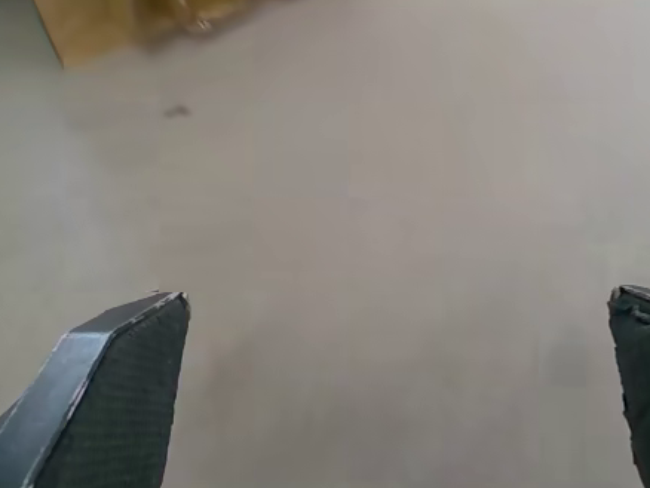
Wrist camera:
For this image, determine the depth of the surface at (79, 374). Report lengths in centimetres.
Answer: Maybe 6.7 cm.
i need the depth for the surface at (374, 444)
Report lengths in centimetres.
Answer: The depth is 11.5 cm.
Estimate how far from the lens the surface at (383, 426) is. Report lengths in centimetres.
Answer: Close to 11.9 cm.
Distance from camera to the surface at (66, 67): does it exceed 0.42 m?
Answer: No.
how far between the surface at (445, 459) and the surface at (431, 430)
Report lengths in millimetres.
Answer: roughly 9 mm
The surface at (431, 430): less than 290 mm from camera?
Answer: Yes.
